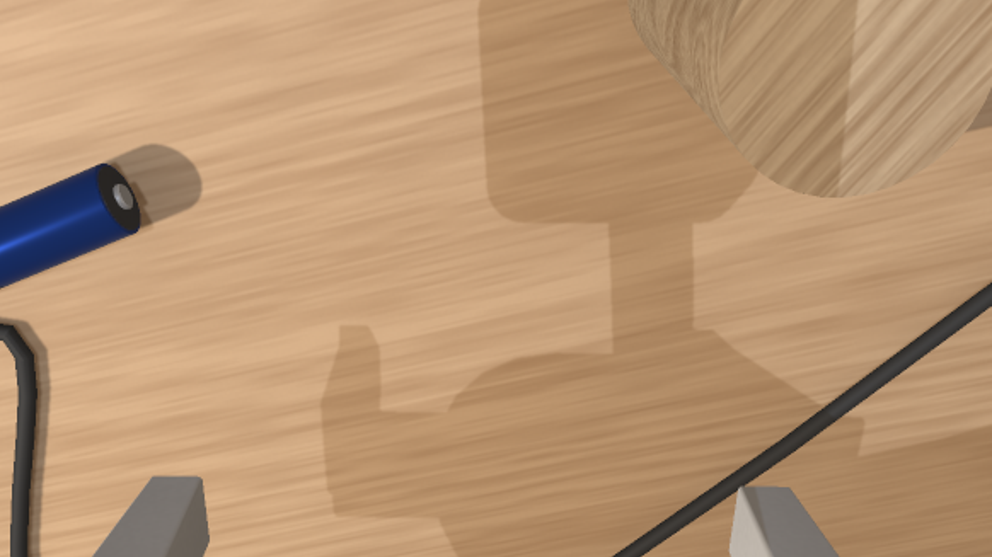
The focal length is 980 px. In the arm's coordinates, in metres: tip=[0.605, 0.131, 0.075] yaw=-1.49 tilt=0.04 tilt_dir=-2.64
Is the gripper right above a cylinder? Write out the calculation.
Cylinder: pixel (822, 46)
Where the gripper would land: (464, 234)
Gap right in the image ≈ 0.039 m
Gap up in the image ≈ 0.050 m
Image right, in the arm's axes = (cos(yaw), sin(yaw)) = (cos(-1.49), sin(-1.49)) = (0.081, -0.997)
Image up, in the arm's axes = (-sin(yaw), cos(yaw)) = (0.997, 0.081)
Move = gap right · image right + gap up · image up = 0.039 · (0.081, -0.997) + 0.050 · (0.997, 0.081) = (0.053, -0.035) m
Target = tip + move = (0.605, 0.131) + (0.053, -0.035) = (0.658, 0.096) m
Length of the move = √(0.053² + (-0.035)²) = 0.064 m
Lined up (within 0.02 m)? 0.064 ≥ 0.02, so no
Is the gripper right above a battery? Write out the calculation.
Battery: pixel (17, 241)
Where the gripper would land: (464, 234)
Gap right in the image ≈ -0.083 m
Gap up in the image ≈ 0.004 m
Image right, in the arm's axes = (cos(yaw), sin(yaw)) = (cos(-1.49), sin(-1.49)) = (0.081, -0.997)
Image up, in the arm's axes = (-sin(yaw), cos(yaw)) = (0.997, 0.081)
Move = gap right · image right + gap up · image up = -0.083 · (0.081, -0.997) + 0.004 · (0.997, 0.081) = (-0.003, 0.083) m
Target = tip + move = (0.605, 0.131) + (-0.003, 0.083) = (0.602, 0.214) m
Length of the move = √((-0.003)² + 0.083²) = 0.083 m
Lined up (within 0.02 m)? 0.083 ≥ 0.02, so no
